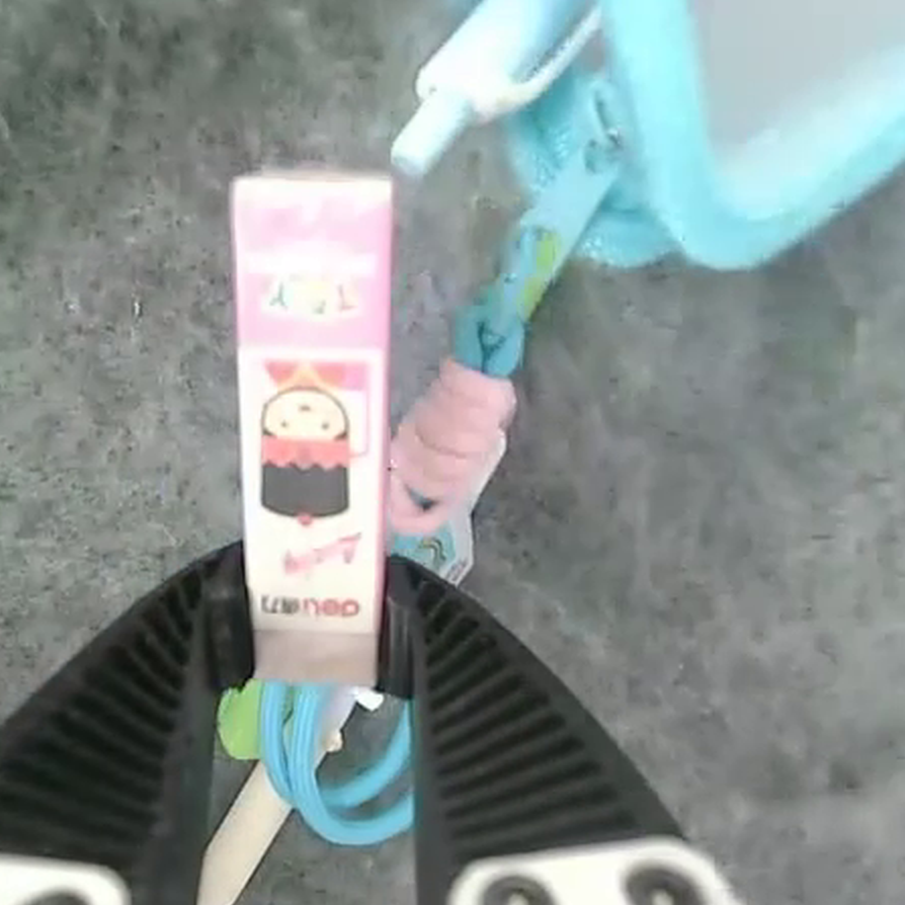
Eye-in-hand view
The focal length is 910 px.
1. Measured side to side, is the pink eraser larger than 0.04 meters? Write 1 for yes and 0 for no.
0
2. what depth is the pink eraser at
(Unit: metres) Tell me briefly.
Looking through the camera, the pink eraser is about 0.094 meters away.
